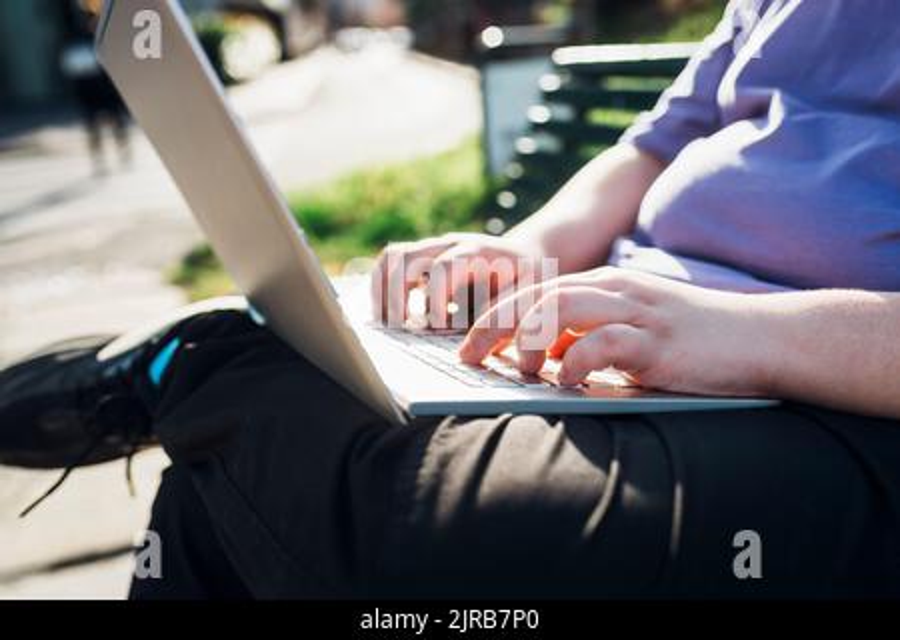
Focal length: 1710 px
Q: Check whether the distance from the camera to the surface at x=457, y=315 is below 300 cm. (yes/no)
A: yes
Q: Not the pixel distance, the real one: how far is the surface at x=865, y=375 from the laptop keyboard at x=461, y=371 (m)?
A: 0.270 m
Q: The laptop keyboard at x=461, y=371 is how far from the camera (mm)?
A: 1176 mm
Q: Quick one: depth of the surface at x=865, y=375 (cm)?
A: 110.5 cm
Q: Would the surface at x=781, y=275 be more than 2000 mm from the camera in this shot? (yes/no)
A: no
